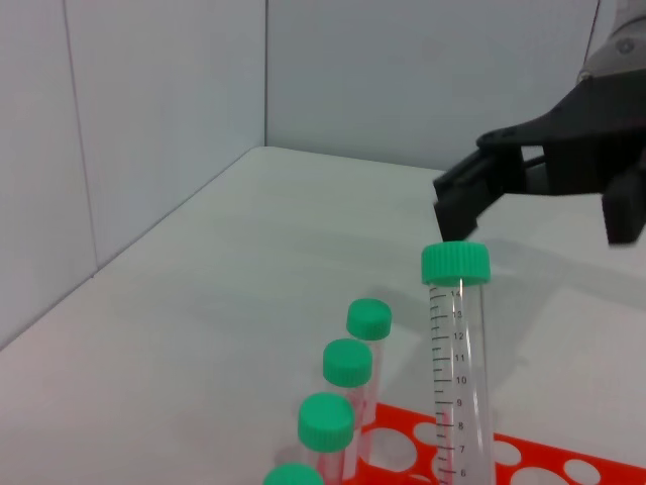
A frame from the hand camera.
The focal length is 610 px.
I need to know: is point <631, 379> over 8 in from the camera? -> Yes
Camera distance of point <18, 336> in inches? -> 17.0 in
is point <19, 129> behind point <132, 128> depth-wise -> No
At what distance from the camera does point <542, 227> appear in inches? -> 25.3 in
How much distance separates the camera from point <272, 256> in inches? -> 21.8 in
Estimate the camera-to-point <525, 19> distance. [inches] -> 27.2 in
